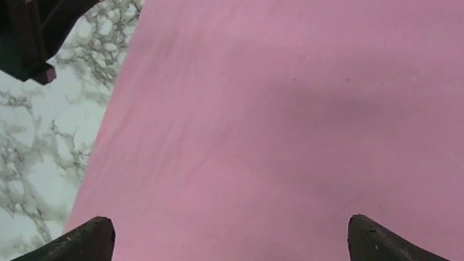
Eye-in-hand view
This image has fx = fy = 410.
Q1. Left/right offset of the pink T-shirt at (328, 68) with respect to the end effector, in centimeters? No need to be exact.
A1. right: 8 centimeters

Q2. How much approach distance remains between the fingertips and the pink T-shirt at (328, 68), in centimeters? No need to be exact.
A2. 21 centimeters

